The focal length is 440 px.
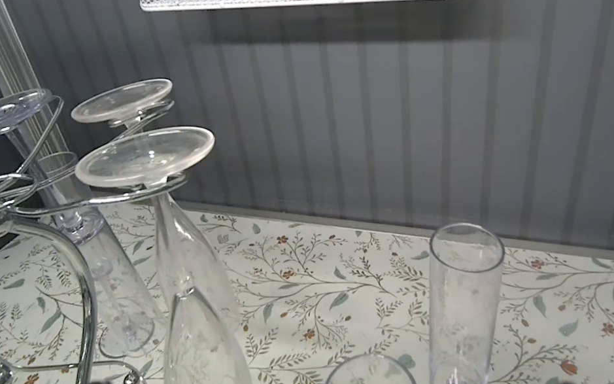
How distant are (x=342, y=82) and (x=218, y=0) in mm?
210

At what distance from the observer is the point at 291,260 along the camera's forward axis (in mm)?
670

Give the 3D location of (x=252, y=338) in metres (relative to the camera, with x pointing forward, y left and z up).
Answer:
(0.569, 0.066, -0.169)

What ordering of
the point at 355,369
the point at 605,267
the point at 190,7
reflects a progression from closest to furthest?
the point at 355,369 < the point at 190,7 < the point at 605,267

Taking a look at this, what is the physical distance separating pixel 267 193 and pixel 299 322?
0.895ft

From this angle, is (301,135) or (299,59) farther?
(301,135)

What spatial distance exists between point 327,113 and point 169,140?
16.95 inches

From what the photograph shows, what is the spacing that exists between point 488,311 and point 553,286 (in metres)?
0.330

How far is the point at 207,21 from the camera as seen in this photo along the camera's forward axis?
0.648 meters

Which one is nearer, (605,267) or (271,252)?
(605,267)

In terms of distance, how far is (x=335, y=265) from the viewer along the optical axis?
0.644m

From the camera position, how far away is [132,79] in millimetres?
766

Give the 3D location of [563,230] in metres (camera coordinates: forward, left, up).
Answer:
(0.618, -0.370, -0.050)

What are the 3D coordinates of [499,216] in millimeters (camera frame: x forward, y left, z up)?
(645, -288, -33)

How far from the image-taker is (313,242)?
694 mm

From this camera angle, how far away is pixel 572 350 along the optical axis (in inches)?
18.83

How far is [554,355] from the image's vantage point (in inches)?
18.84

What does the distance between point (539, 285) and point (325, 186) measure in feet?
1.123

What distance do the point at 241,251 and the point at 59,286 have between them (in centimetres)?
27.9

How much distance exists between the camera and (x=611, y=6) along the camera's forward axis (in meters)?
0.449

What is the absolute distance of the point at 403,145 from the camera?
639 mm

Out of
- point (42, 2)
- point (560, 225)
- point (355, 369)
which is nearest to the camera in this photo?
point (355, 369)

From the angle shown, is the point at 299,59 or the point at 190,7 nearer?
the point at 190,7
